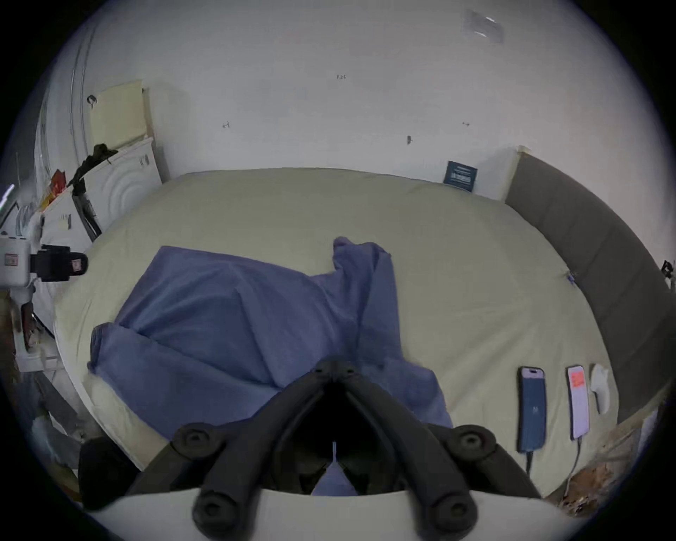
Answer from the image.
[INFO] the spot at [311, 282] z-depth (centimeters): 31.3
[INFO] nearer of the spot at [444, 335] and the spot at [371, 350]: spot at [371, 350]
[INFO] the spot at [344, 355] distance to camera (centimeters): 23.3
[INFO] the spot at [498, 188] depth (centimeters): 81.8
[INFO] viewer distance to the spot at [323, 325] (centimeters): 25.9
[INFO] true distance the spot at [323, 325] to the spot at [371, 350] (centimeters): 7.1
